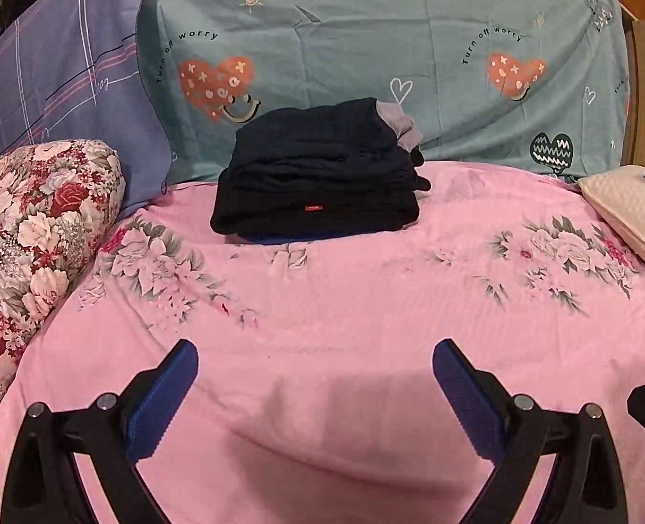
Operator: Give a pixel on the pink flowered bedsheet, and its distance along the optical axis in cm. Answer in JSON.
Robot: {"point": [361, 299], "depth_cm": 29.9}
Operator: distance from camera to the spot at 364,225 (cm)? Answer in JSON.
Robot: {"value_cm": 36.0}
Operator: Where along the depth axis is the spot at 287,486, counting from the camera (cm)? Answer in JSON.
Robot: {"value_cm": 15.3}
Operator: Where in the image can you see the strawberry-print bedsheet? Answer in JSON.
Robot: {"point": null}
